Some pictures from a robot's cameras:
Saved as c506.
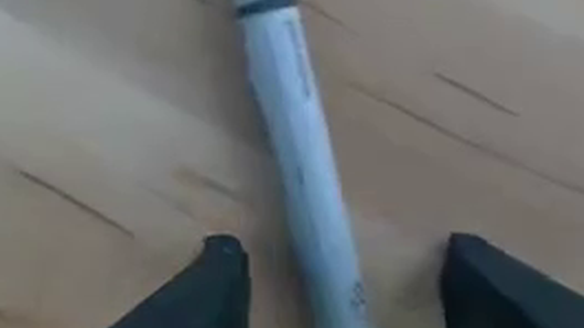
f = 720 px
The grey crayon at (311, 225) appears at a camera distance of 10.5 cm.
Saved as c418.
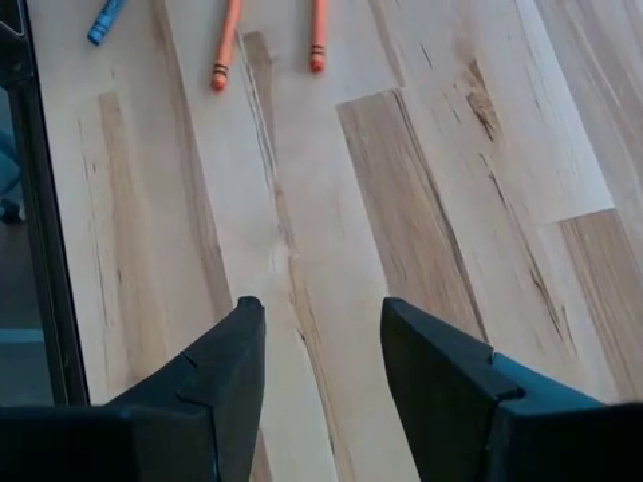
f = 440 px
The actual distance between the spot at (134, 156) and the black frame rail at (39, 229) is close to 7.5 cm.
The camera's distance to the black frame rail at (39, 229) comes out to 25.6 cm.
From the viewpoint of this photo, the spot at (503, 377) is 6.8 cm away.
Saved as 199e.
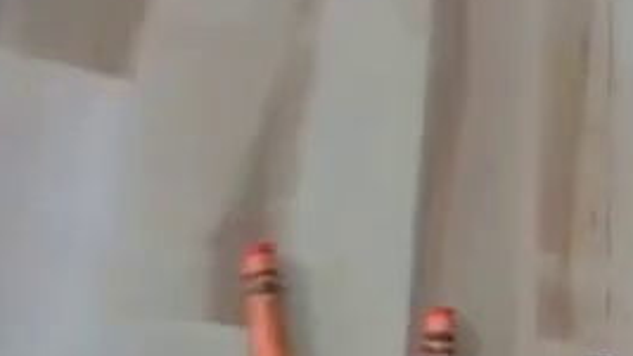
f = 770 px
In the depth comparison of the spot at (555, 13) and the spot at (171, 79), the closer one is the spot at (171, 79).
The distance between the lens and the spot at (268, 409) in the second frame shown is 23.9 cm.
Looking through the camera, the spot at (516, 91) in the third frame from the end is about 10.7 cm away.
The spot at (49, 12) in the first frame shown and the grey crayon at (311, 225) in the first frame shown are 5.0 cm apart.
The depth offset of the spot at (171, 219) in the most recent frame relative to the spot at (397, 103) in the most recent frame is -3.5 cm.
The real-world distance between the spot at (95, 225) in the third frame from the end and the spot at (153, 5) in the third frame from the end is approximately 3.5 cm.
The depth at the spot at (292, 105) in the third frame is 24.0 cm.
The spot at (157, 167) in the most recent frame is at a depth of 22.1 cm.
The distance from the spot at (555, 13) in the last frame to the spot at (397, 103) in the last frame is 8.4 cm.
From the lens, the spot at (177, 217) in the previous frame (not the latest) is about 25.7 cm away.
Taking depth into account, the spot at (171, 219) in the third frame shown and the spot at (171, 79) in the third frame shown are 4.2 cm apart.
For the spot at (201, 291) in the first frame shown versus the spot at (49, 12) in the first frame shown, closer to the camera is the spot at (201, 291) in the first frame shown.
